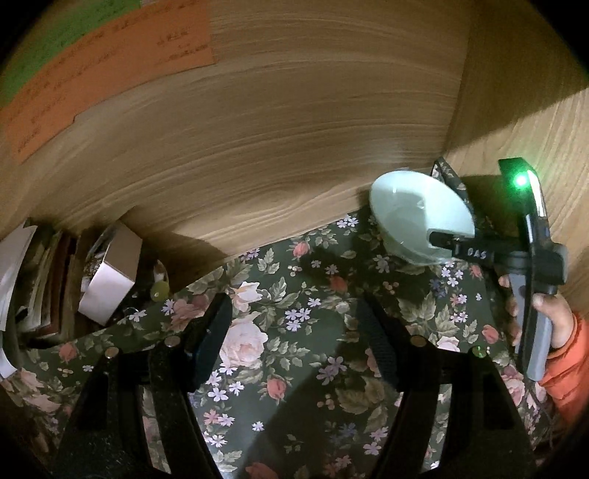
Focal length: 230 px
Operator: What's the range from the camera to the floral cloth near (295, 332)?
A. 4.1 in
B. 14.2 in
C. 7.7 in
Robot: C
Operator: From the spot at (198, 90), how far is the spot at (311, 92)?
A. 3.7 in
B. 1.8 in
Robot: A
Operator: Would you say the spot at (388, 199) lies more than 5 in from where the camera is?
A. No
B. Yes
Robot: B
